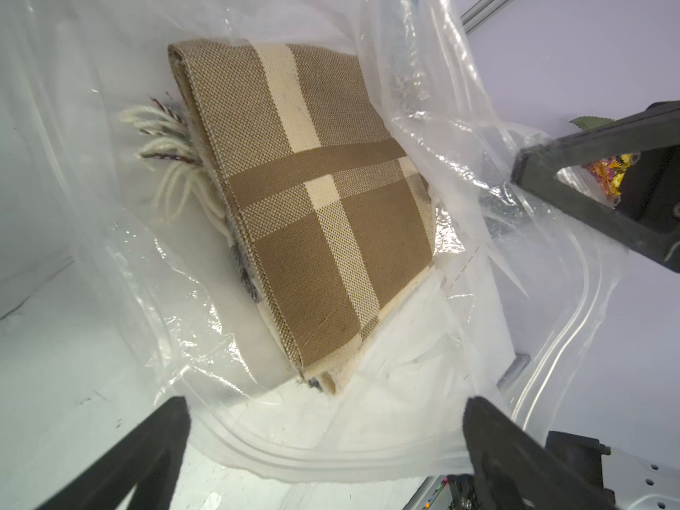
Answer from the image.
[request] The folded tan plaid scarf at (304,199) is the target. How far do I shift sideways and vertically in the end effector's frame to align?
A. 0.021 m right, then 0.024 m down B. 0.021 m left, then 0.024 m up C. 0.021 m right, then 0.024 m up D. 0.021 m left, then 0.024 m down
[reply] B.
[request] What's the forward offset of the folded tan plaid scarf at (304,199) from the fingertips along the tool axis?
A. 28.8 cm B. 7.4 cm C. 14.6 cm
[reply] C.
